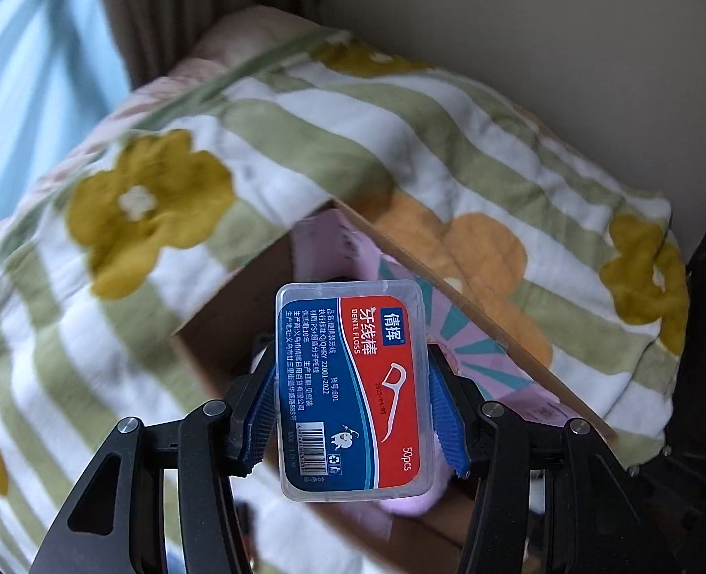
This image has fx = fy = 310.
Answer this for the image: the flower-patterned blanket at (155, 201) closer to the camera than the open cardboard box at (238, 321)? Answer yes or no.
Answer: no
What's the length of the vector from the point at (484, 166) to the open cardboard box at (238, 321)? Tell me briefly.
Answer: Straight-line distance, the point at (484, 166) to the open cardboard box at (238, 321): 36.2 cm.
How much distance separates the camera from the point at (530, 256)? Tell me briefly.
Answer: The camera sees the point at (530, 256) at a depth of 33.1 cm.
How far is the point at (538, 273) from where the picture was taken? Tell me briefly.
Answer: The point at (538, 273) sits 32.1 cm from the camera.
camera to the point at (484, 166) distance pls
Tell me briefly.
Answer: The camera sees the point at (484, 166) at a depth of 37.5 cm.
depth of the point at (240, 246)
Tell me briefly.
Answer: The depth of the point at (240, 246) is 29.2 cm.
